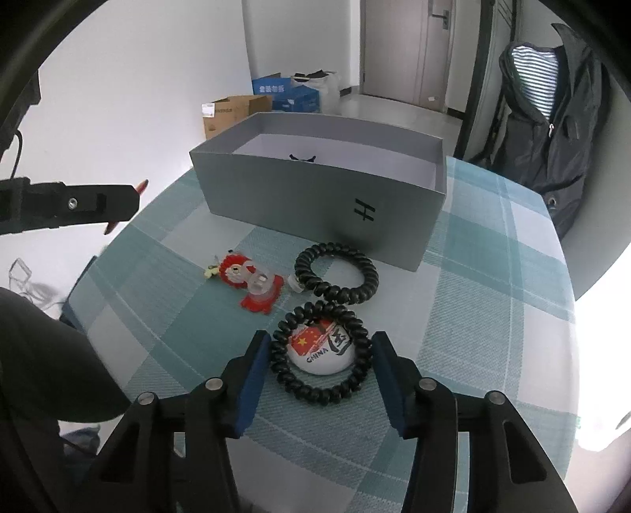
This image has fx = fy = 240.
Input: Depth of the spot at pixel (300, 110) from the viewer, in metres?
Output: That's 1.043 m.
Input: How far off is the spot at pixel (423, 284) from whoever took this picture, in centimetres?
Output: That's 14.8 cm.
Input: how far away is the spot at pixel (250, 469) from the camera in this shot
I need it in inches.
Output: Estimated at 3.3 in.
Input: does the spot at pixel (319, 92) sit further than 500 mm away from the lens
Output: yes
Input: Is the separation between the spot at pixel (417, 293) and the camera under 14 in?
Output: yes
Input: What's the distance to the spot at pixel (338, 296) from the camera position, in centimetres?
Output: It's about 12.7 cm away.
